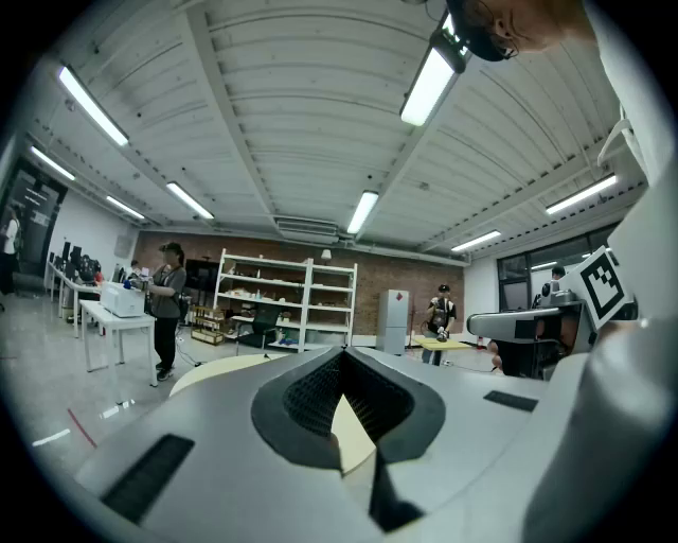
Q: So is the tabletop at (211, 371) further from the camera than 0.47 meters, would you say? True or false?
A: True.
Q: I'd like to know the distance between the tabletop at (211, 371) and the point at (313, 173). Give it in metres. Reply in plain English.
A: About 2.3 meters.
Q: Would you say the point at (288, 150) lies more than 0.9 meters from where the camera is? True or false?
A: True.
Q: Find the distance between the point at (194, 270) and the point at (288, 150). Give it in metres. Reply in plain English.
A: Close to 3.6 meters.
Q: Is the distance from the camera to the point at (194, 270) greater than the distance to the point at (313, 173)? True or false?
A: True.
